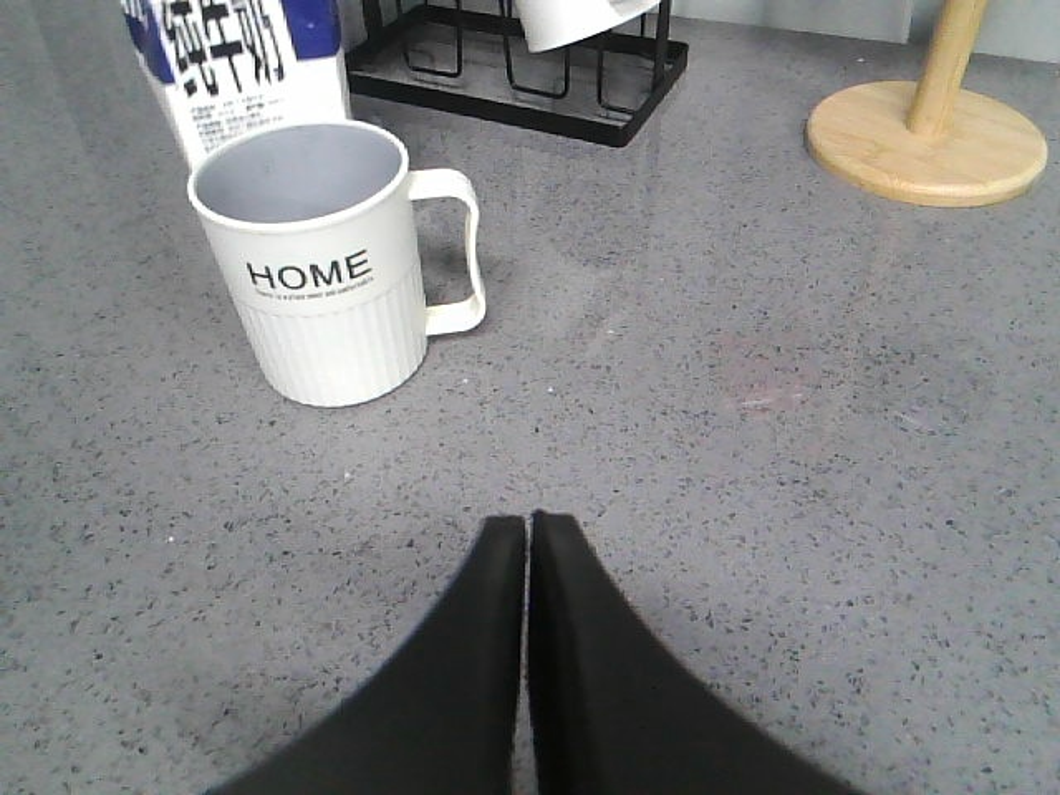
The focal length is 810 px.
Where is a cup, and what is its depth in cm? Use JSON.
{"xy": [327, 265], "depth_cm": 30.0}
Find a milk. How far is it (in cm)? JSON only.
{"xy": [234, 67], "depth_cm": 36.6}
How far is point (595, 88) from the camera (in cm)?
55.9
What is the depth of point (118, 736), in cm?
25.9
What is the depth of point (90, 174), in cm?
48.5
